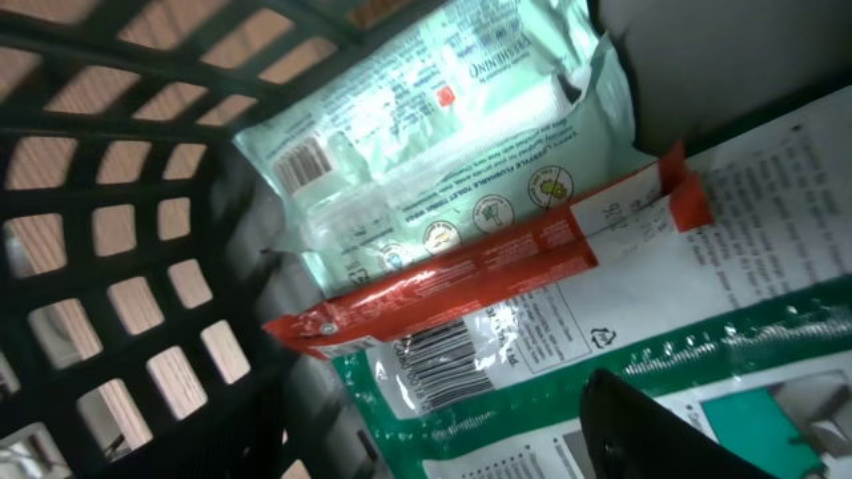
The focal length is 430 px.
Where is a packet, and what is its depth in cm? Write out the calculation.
Position in the image: (386, 164)
Endpoints: (283, 204), (614, 53)
Apparent size = √((614 − 283)² + (204 − 53)²) = 364 px
Physical size ≈ 12.1 cm
Depth = focal length × physical size ÷ apparent size = 430 × 12.1 ÷ 364 = 14.3 cm
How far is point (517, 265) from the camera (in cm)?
13.2
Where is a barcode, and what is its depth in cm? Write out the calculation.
Position in the image: (302, 165)
Endpoints: (290, 149), (312, 180)
Apparent size = √((312 − 290)² + (180 − 149)²) = 38 px
Physical size ≈ 1.3 cm
Depth = focal length × physical size ÷ apparent size = 430 × 1.3 ÷ 38 = 14.7 cm
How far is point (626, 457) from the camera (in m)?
0.078
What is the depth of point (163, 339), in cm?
15.8
